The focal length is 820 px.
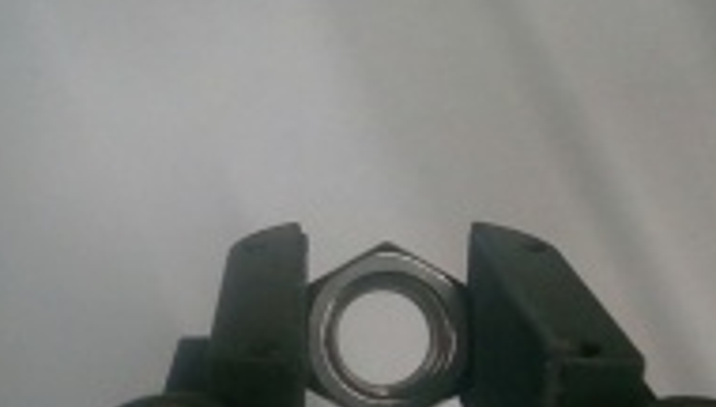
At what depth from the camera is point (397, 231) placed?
18.2 cm

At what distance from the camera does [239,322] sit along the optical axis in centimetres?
8.2

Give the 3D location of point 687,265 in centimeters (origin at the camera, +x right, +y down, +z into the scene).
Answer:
(7.3, 1.4, 18.7)

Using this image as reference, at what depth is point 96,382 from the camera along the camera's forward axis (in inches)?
6.52

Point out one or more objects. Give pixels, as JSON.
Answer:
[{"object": "nut", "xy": [382, 333]}]

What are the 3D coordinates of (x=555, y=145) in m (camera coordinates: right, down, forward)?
(0.045, -0.013, 0.193)

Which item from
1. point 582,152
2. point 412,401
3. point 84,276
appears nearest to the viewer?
point 412,401

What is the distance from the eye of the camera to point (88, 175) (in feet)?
0.588

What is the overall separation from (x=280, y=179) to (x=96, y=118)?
4.4cm

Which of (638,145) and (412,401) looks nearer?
(412,401)

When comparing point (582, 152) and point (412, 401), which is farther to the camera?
point (582, 152)

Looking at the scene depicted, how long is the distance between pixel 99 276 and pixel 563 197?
10.4 cm

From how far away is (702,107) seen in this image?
0.653 feet

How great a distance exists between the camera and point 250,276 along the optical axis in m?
0.092

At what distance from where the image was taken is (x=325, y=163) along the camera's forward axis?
0.609 ft

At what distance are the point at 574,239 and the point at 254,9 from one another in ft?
0.299

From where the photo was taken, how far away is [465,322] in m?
0.095

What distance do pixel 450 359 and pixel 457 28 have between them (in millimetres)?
121
